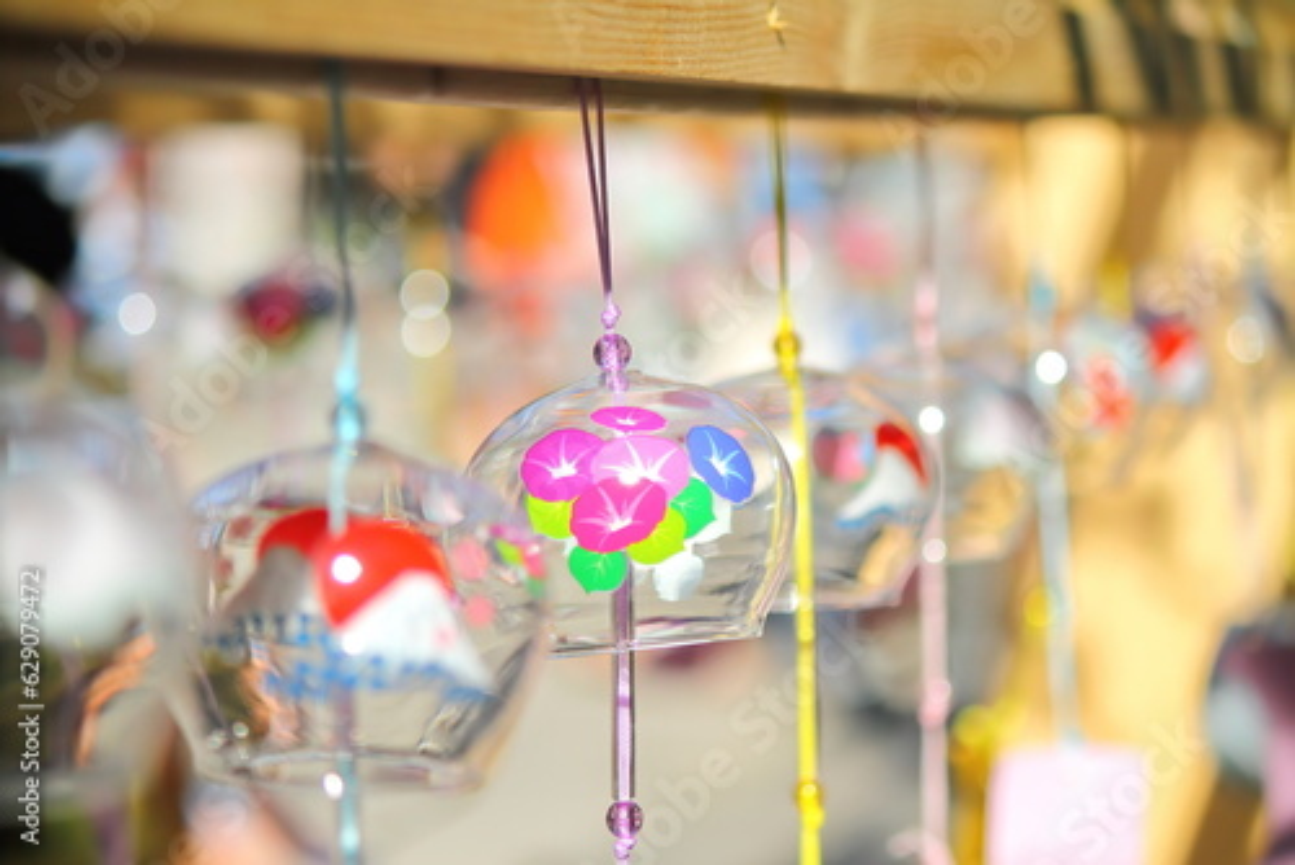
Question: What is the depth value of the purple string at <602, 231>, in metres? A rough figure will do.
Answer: About 0.74m.

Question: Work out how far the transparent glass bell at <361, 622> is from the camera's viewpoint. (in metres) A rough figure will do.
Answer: About 0.63m.

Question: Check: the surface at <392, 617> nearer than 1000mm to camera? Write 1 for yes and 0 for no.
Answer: 1

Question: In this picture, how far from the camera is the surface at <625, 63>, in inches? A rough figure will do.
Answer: About 29in.

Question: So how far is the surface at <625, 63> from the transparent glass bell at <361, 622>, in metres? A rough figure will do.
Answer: About 0.18m.

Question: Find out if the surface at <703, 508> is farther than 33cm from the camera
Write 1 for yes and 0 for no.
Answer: 1

